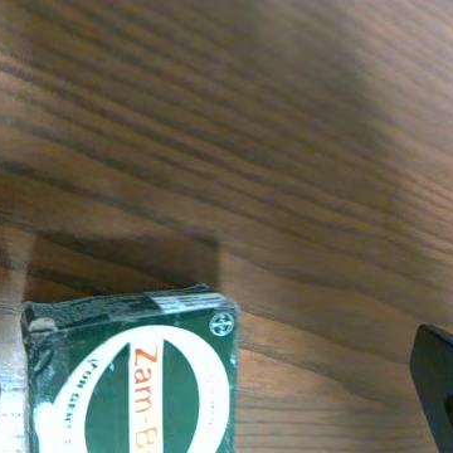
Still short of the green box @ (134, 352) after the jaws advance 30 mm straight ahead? no
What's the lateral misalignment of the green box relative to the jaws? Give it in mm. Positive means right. -15
